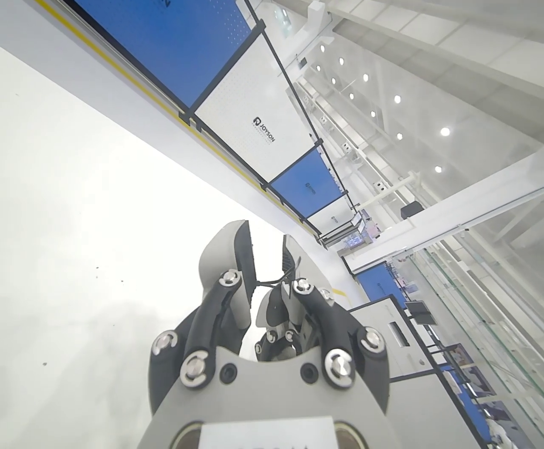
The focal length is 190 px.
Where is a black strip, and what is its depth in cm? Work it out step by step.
Pixel: (320, 140)
Endpoints: (270, 183), (321, 140)
Size in the image = sqrt((321 - 270)^2 + (183 - 140)^2) = 67 px
Physical size ≈ 87.5 cm
Distance = focal length * physical size / size in the image = 190 * 87.5 / 67 = 248.1 cm
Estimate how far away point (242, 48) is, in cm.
162.0
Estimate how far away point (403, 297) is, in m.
3.871
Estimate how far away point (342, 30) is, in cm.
509.7
